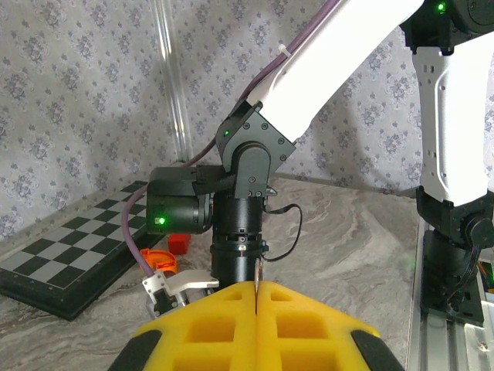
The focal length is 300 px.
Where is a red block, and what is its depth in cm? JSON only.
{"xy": [179, 243], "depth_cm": 54.1}
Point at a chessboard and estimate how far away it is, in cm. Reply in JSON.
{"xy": [59, 273], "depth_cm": 46.0}
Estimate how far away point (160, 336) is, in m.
0.062
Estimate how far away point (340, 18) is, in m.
0.262
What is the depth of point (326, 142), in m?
0.810
